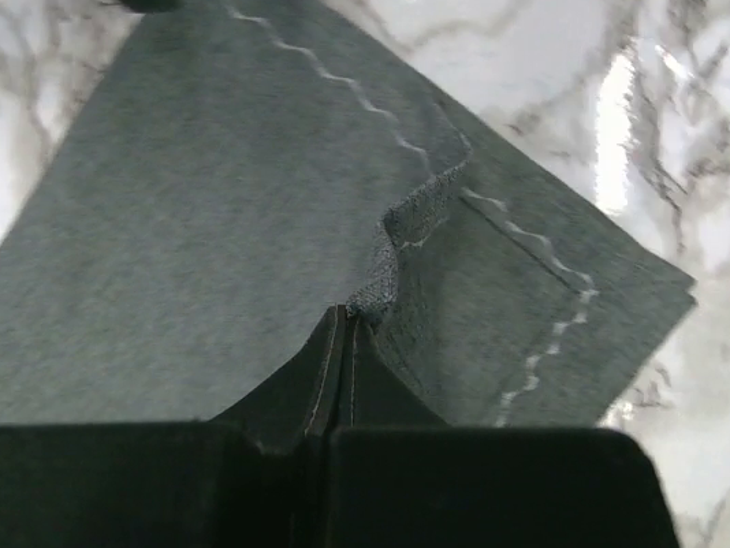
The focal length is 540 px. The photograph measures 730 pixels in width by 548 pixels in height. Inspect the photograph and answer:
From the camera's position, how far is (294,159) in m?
0.233

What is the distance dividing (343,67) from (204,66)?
65 millimetres

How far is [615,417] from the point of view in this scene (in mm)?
212

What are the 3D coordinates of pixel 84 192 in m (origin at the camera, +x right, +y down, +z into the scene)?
(-0.132, -0.038, 0.251)

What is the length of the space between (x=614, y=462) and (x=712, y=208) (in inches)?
8.44

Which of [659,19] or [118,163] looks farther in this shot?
[118,163]

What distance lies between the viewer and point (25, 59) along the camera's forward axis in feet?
0.845

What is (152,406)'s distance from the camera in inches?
9.54

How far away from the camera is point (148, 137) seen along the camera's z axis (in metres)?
0.245

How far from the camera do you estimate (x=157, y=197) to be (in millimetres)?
245

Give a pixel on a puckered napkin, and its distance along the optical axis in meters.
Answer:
(207,204), 0.240 meters

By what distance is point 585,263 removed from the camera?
8.20 inches

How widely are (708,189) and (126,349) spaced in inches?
10.12

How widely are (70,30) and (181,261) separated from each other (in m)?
0.126

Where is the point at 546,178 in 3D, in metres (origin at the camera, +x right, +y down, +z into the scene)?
(0.074, -0.039, 0.216)

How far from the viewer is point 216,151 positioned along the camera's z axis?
0.788ft

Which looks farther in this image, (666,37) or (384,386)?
(666,37)
